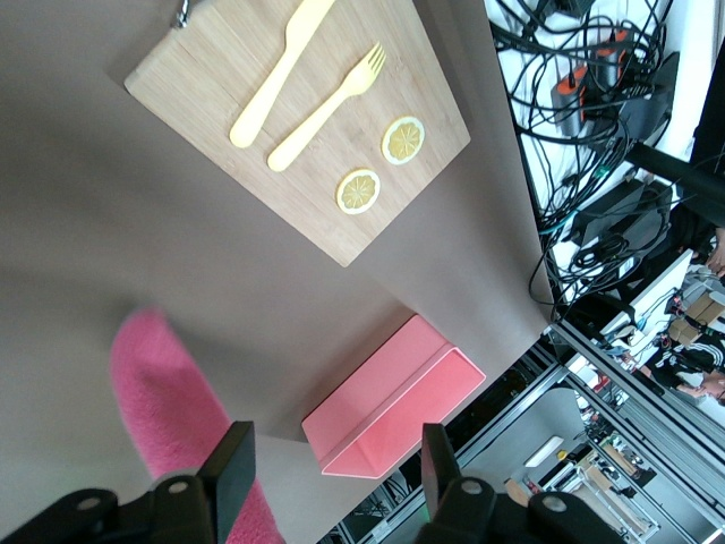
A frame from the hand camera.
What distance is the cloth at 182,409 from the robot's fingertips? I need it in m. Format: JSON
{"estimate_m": 0.307}

